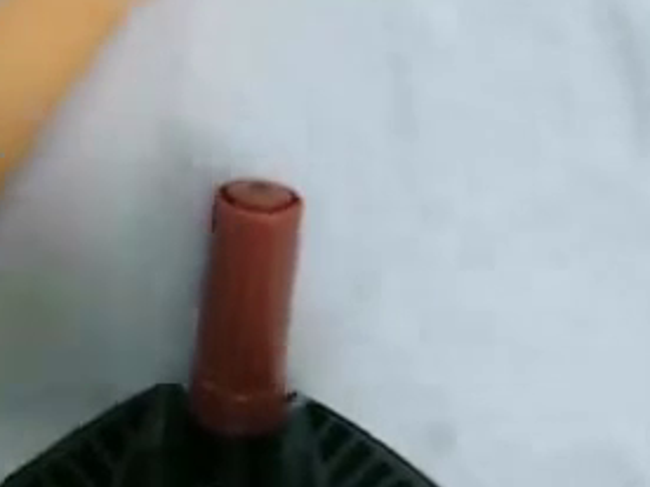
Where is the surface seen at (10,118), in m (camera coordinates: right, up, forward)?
(-0.034, 0.013, 0.112)

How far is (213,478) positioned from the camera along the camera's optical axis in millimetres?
126

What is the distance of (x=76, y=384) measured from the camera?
132 millimetres

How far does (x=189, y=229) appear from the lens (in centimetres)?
12.3

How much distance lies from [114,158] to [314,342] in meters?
0.032

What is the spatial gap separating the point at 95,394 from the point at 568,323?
59 millimetres

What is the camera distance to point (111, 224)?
12.3 cm

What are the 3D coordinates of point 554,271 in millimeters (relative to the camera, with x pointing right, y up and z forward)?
(26, -3, 124)

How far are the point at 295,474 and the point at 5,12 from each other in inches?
2.30

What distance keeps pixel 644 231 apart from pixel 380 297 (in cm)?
3.1

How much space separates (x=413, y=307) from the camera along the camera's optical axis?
12.6 cm

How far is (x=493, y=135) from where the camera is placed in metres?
0.118

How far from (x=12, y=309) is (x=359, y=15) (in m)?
0.055

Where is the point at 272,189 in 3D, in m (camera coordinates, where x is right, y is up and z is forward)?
(-0.006, 0.006, 0.119)

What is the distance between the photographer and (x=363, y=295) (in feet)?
0.411

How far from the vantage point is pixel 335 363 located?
12.8cm

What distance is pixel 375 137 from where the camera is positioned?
4.66 inches
